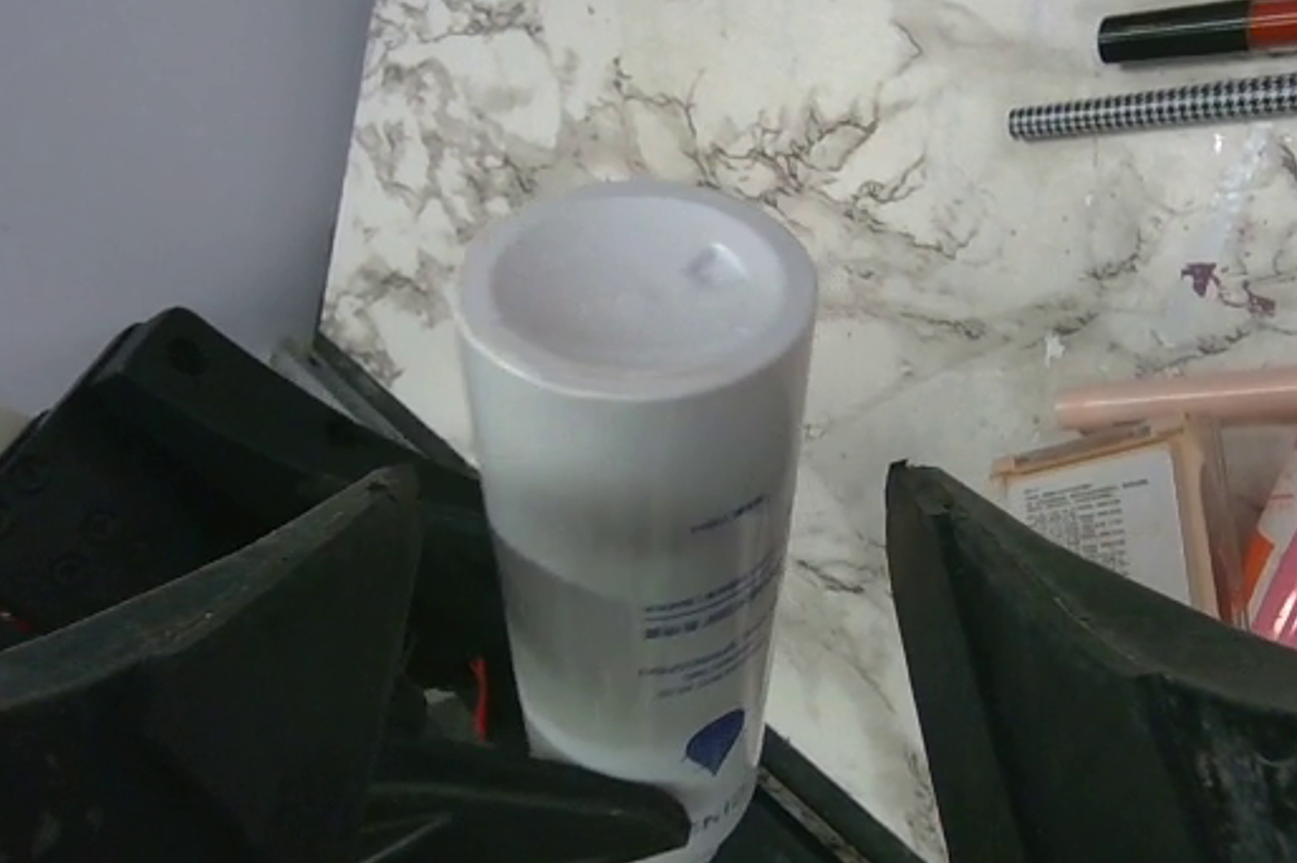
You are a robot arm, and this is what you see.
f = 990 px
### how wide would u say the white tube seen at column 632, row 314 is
4.0 centimeters

